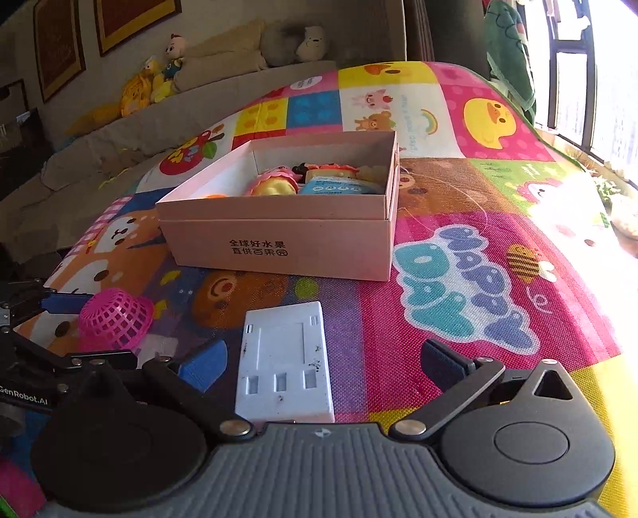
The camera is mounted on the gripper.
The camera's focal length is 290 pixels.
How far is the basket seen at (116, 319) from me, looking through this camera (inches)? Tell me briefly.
The basket seen at (116, 319) sits 7.1 inches from the camera.

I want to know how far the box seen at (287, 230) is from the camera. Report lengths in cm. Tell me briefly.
In this image, the depth of the box seen at (287, 230) is roughly 20.7 centimetres.

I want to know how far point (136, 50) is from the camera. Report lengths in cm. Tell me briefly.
The z-distance from the camera to point (136, 50) is 113.5 centimetres.

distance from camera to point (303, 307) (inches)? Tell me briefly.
The camera sees point (303, 307) at a depth of 7.1 inches.

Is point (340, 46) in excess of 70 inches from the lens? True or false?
false

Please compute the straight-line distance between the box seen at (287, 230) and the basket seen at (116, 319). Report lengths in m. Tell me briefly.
Between the box seen at (287, 230) and the basket seen at (116, 319), the distance is 0.146 metres.

